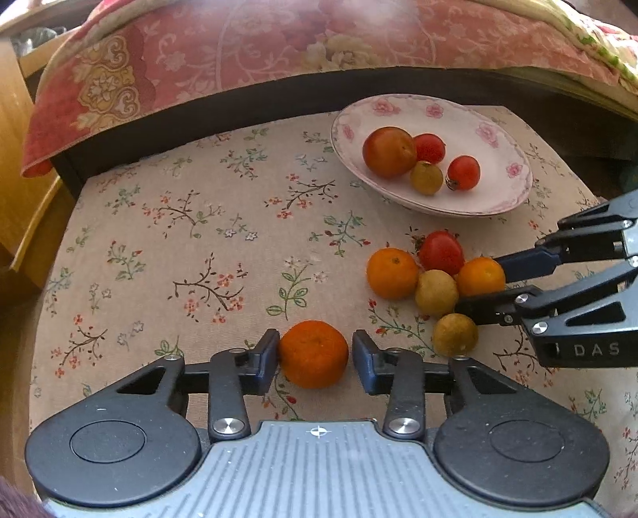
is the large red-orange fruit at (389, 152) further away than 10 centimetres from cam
Yes
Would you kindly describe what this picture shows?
A gripper is around an orange fruit on a table with a floral cloth, with more round produce nearby and on a white plate with pink flowers.
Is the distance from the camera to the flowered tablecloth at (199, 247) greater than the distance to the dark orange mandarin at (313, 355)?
Yes
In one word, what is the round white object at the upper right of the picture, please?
Plate
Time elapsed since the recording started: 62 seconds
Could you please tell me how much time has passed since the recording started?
62 seconds have passed since the recording started.
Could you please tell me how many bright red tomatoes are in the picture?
There are three bright red tomatoes.
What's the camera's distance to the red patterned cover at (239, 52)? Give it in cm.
23.7
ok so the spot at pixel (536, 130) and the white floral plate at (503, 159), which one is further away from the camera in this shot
spot at pixel (536, 130)
